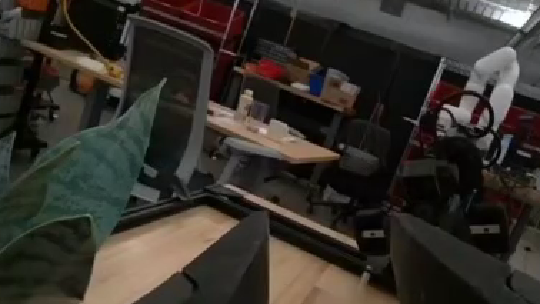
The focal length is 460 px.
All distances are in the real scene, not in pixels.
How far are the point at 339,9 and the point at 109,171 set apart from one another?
17.556 feet

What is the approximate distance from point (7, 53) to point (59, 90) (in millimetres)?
734

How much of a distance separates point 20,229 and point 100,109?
295.8cm

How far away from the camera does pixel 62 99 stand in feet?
11.617

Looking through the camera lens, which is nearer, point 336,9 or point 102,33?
point 102,33

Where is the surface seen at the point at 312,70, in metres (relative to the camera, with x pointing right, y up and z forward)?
(0.454, 0.869, 4.950)

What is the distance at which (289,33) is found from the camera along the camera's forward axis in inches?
206.24

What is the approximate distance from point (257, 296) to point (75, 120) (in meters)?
3.724

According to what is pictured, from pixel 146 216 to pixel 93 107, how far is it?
7.913ft

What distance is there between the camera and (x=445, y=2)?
485.7 cm

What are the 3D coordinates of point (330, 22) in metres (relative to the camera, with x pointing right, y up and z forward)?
(0.689, 1.467, 5.219)

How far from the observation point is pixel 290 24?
5.255 metres

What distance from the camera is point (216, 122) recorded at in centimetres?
232.9

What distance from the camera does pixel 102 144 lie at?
0.223 m

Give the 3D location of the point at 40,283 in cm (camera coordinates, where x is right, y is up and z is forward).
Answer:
(-5.9, -3.4, 12.1)

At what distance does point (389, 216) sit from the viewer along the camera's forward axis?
60.2 cm

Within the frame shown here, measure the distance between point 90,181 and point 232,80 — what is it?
15.531 feet

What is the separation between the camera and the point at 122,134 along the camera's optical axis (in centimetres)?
22.6

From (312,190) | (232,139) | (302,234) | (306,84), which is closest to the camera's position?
(302,234)

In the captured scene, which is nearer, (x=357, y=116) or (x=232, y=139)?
(x=232, y=139)

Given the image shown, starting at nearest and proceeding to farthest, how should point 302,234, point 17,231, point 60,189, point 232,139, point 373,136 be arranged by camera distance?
point 17,231
point 60,189
point 302,234
point 232,139
point 373,136

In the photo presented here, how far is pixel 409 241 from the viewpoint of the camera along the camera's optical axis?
92 mm

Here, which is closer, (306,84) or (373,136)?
(373,136)
